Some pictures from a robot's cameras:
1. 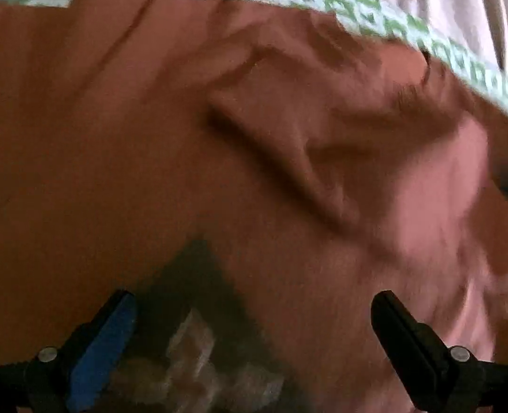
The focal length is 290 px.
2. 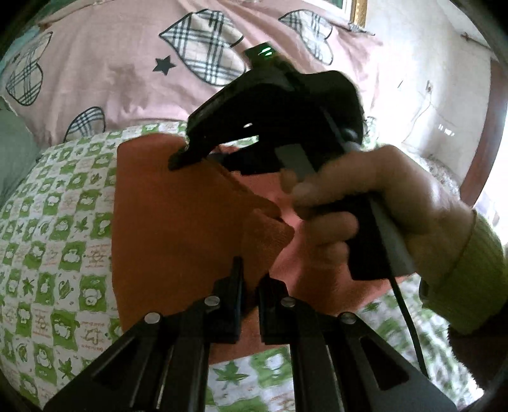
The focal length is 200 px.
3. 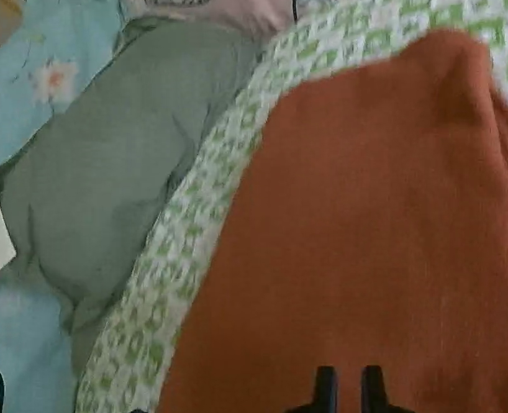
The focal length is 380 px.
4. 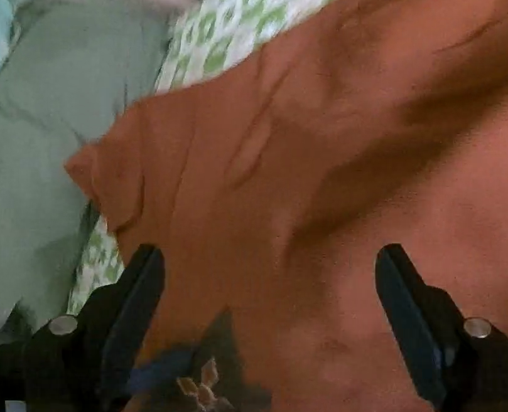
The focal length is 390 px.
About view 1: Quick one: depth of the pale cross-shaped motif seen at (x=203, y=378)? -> 97 mm
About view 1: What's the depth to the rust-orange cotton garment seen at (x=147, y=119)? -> 141 mm
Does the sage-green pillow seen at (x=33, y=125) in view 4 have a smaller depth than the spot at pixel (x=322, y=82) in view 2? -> nope
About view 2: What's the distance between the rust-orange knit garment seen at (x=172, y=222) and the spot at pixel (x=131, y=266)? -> 49 mm
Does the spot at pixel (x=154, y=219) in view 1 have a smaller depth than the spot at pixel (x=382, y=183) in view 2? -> nope
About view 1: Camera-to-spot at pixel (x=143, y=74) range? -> 146 mm
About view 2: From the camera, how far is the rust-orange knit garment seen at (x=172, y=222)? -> 149 mm
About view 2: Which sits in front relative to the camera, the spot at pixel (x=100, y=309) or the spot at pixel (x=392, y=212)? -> the spot at pixel (x=392, y=212)
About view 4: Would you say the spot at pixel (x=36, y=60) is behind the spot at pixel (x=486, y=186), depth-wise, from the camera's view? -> yep
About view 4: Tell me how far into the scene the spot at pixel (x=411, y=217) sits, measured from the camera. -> 173 mm
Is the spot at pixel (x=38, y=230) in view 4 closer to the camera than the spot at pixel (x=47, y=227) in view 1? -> nope
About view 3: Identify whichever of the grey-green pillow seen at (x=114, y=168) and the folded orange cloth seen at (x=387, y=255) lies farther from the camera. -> the grey-green pillow
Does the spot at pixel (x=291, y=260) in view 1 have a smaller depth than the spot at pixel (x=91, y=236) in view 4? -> yep
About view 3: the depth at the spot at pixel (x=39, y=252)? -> 553 mm
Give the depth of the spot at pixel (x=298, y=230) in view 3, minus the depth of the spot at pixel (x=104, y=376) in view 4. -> 156 mm
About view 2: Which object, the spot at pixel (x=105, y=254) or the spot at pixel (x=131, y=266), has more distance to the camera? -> the spot at pixel (x=105, y=254)
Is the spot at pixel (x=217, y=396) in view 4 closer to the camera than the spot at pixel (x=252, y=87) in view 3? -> yep
